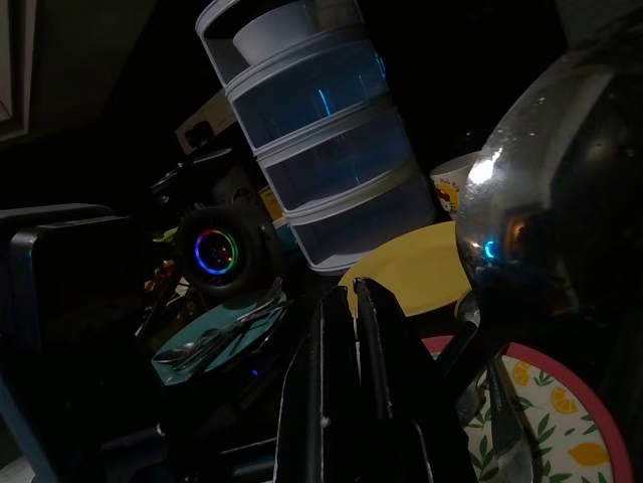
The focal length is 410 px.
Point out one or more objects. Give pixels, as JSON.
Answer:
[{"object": "spoon bowl", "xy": [543, 181]}]

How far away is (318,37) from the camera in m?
0.531

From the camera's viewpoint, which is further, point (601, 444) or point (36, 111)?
point (36, 111)

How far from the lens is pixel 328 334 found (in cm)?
8.3

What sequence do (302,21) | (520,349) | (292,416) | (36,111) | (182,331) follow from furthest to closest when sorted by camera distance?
(36,111) > (182,331) > (302,21) > (520,349) > (292,416)

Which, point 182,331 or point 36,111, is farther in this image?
point 36,111

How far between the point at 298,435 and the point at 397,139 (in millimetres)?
566

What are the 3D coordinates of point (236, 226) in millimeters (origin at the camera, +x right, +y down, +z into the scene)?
(-129, -7, 612)

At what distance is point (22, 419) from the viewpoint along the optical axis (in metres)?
0.115

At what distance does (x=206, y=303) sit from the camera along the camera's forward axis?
0.667 meters

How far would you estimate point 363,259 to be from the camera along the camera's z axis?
1.811 feet

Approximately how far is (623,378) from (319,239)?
44.6cm

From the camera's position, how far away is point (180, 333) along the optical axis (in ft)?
2.088

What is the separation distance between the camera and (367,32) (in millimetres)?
568

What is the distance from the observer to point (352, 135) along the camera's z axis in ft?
1.913

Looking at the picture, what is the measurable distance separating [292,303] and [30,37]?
27.74 inches

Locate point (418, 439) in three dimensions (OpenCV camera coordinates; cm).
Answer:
(1.5, 3.2, 6.2)

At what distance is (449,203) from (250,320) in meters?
0.321
